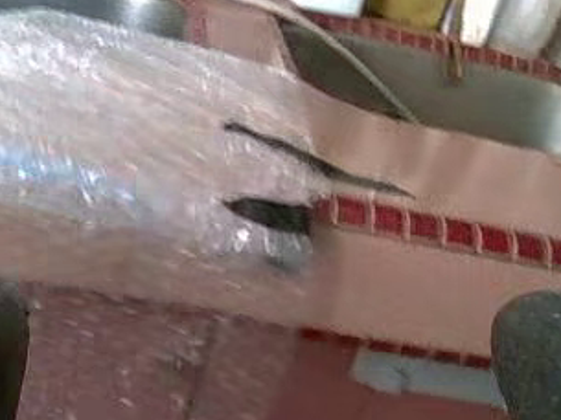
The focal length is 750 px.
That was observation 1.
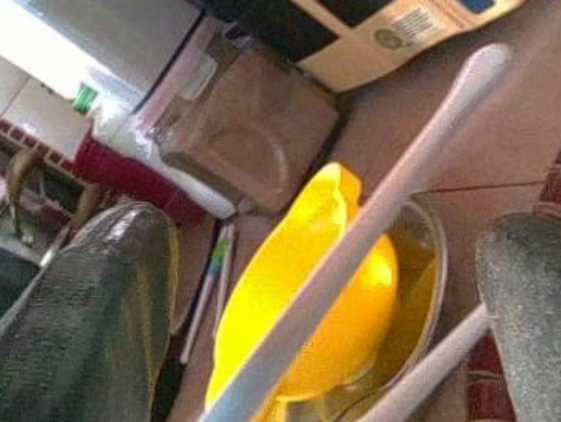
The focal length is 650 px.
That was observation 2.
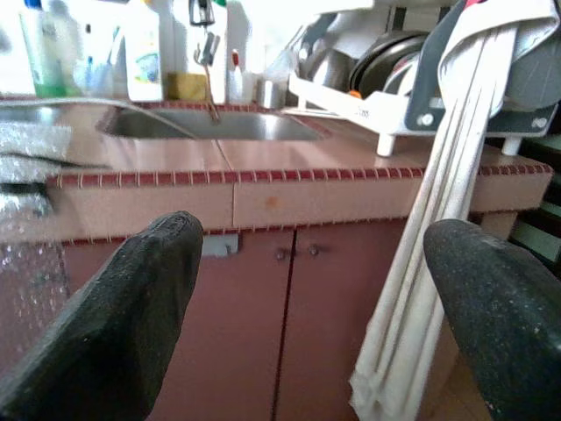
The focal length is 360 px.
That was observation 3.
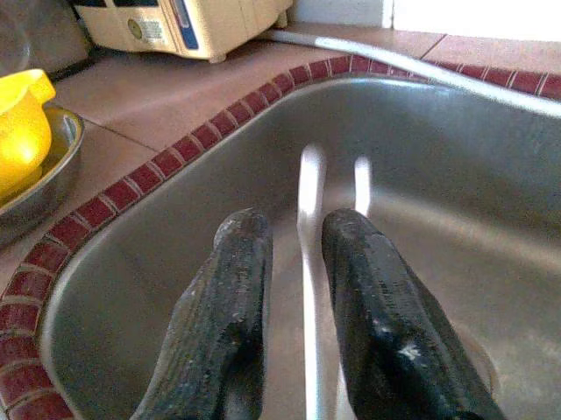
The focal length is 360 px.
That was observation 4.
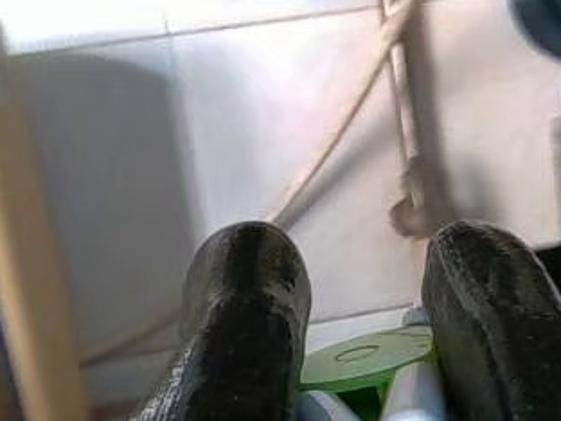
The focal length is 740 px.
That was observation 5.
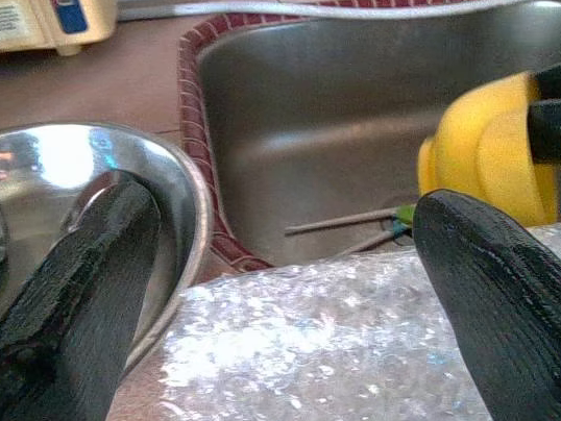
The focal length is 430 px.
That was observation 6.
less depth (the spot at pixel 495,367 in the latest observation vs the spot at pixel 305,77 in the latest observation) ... the spot at pixel 495,367 in the latest observation
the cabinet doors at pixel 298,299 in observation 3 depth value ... 61.9 cm
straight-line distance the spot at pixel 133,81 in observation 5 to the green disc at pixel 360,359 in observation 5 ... 49.3 cm
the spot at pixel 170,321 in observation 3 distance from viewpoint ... 7.6 cm
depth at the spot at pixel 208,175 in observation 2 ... 52.6 cm
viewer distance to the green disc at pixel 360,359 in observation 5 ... 9.1 cm
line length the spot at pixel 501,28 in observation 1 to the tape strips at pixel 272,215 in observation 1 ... 61.0 cm
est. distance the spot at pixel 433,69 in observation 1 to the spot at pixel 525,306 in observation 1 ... 78.3 cm
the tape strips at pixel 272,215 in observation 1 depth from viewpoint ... 34.8 cm
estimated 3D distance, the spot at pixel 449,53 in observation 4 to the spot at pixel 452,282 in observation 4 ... 20.1 cm
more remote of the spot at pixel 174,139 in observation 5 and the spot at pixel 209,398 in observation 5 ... the spot at pixel 174,139 in observation 5
